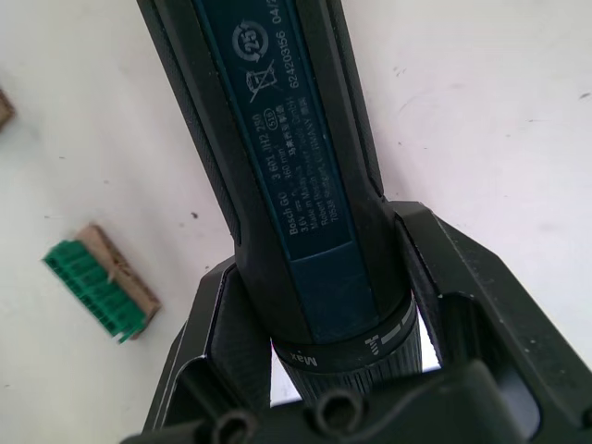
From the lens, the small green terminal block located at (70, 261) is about 129 mm away.
